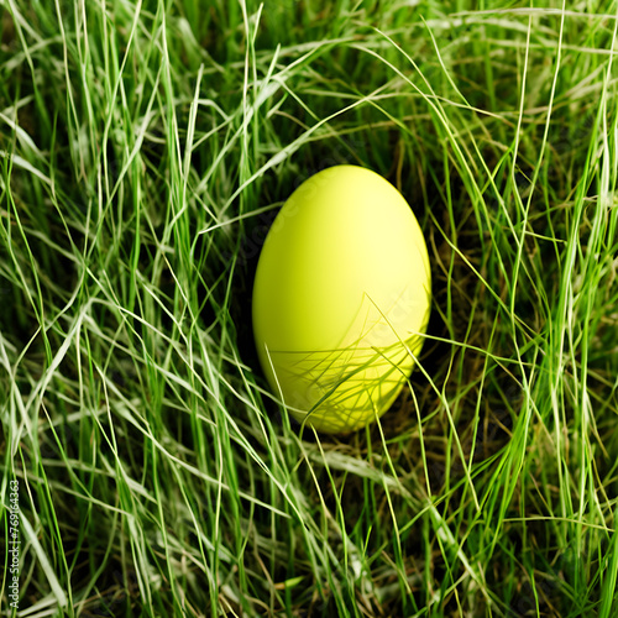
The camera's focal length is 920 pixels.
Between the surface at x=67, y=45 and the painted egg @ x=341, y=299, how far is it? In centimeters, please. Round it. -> Approx. 9 cm
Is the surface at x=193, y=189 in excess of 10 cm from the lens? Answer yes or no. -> Yes
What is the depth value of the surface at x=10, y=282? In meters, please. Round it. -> Approx. 0.23 m
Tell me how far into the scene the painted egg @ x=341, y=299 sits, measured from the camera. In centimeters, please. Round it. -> Approx. 20 cm
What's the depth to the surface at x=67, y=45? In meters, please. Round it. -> Approx. 0.22 m
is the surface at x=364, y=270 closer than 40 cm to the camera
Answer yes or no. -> Yes
